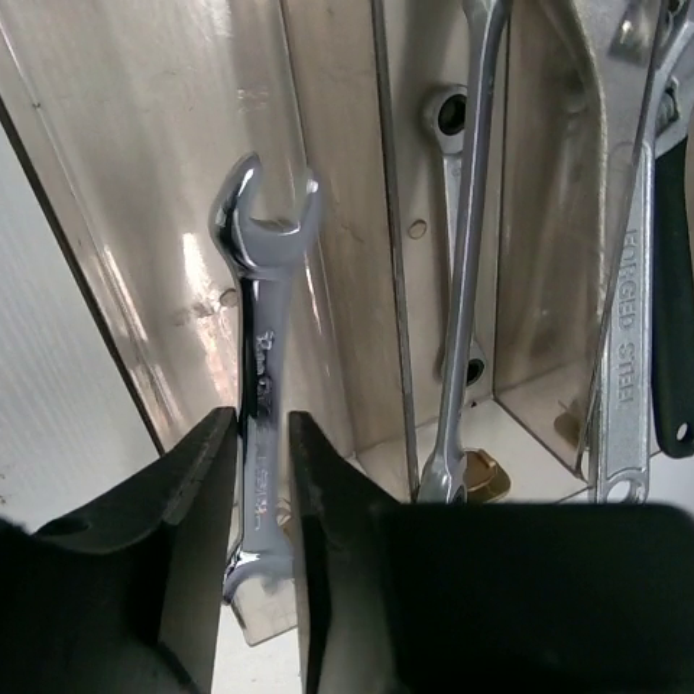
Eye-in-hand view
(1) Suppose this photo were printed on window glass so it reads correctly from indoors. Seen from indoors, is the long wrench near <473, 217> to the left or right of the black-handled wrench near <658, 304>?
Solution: Left
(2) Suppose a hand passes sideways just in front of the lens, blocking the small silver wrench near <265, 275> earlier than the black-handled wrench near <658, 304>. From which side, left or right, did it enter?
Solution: Left
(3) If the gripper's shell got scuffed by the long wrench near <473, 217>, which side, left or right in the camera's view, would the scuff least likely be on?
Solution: Left
